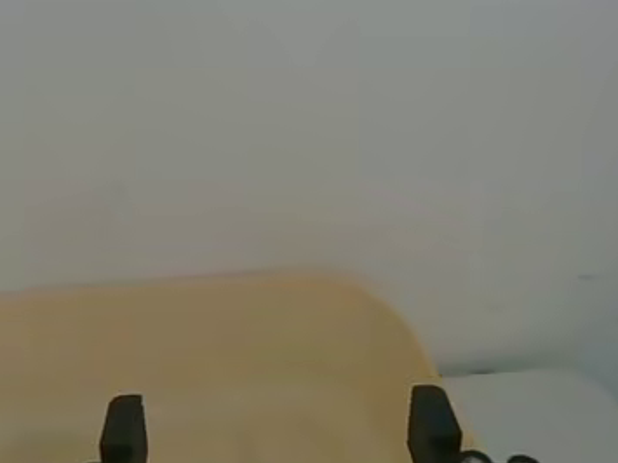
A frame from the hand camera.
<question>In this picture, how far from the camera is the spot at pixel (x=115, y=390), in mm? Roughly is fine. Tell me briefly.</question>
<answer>Close to 344 mm.</answer>
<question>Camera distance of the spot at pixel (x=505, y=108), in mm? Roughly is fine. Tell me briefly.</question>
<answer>294 mm.</answer>
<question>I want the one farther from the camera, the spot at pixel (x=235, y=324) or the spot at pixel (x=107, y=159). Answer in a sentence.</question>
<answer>The spot at pixel (x=235, y=324) is the more distant one.</answer>
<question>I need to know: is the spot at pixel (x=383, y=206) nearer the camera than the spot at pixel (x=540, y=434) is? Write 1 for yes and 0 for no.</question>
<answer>1</answer>
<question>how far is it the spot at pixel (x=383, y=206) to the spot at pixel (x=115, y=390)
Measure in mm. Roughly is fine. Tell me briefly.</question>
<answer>Around 165 mm, point to point.</answer>
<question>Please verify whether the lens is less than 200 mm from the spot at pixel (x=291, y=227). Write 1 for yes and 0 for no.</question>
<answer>0</answer>
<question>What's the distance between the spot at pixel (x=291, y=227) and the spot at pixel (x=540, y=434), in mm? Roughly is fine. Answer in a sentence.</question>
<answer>They're about 189 mm apart.</answer>
